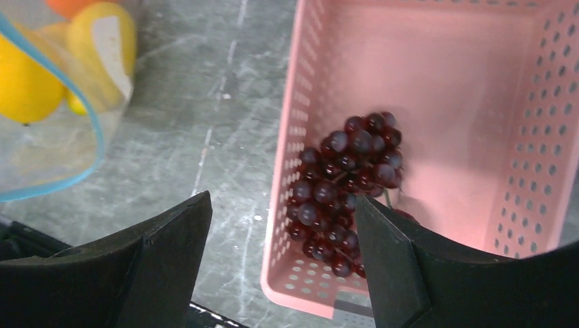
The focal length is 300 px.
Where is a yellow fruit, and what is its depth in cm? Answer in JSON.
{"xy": [101, 34], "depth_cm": 29.2}
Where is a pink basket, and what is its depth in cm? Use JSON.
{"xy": [461, 63], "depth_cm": 28.3}
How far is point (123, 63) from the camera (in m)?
0.302
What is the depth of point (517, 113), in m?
0.269
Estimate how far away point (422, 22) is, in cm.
28.7
